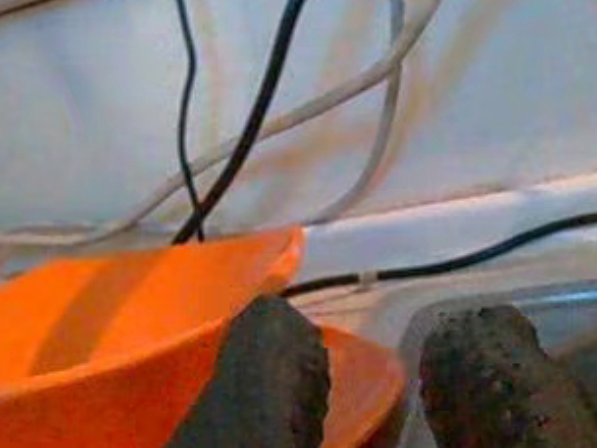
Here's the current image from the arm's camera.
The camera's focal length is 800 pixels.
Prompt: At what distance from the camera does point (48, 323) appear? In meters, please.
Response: ~0.373 m

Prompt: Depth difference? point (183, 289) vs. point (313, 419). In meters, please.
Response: ~0.279 m

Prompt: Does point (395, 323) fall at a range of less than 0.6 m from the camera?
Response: yes

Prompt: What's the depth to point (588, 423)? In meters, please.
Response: ~0.072 m

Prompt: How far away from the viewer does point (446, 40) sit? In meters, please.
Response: ~0.408 m

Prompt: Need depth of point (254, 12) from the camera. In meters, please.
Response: ~0.436 m

